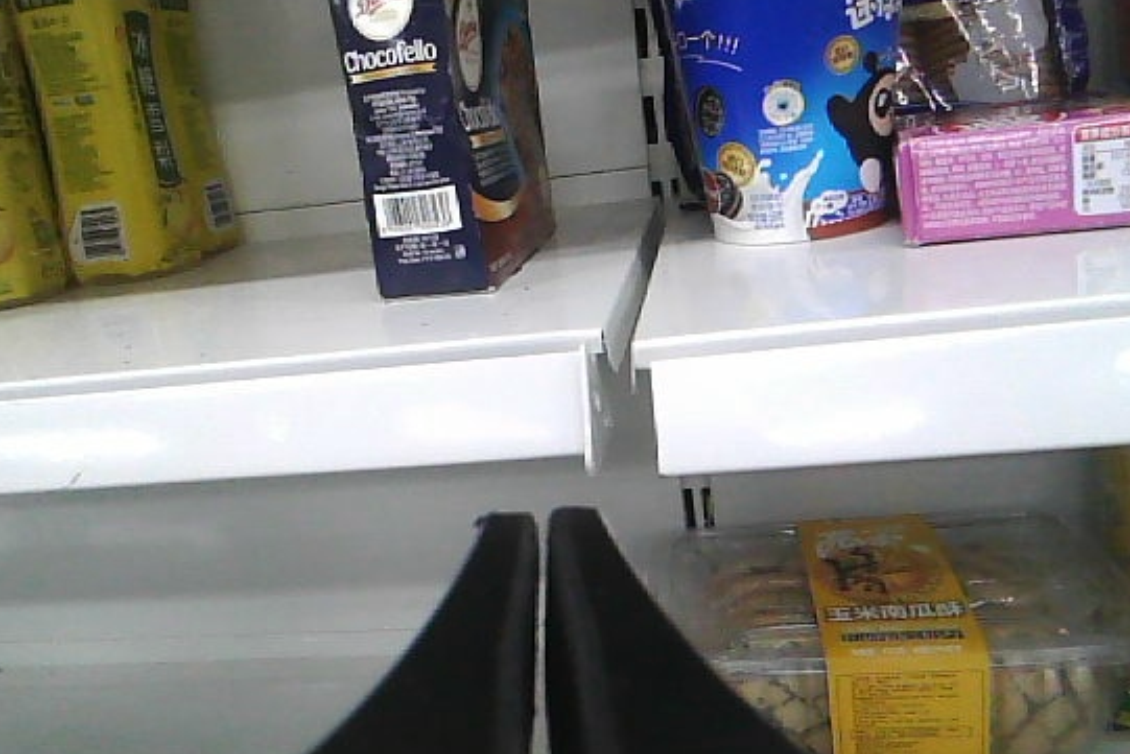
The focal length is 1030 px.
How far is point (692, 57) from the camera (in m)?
0.380
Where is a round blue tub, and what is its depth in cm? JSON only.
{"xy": [786, 82], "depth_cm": 36.2}
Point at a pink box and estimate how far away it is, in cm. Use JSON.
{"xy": [1047, 170], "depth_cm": 32.2}
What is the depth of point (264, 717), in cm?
67.8
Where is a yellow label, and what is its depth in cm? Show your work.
Position in the image: (892, 665)
Endpoints: (825, 664), (987, 641)
Span in the image = √((987 - 825)² + (664 - 641)²) = 164 px
True span ≈ 7.4 cm
Depth = focal length · true span / span in the image = 1030 · 7.4 / 164 = 46.5 cm
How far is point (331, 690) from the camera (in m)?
0.695
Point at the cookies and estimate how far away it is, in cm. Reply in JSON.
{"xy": [429, 122], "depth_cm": 35.1}
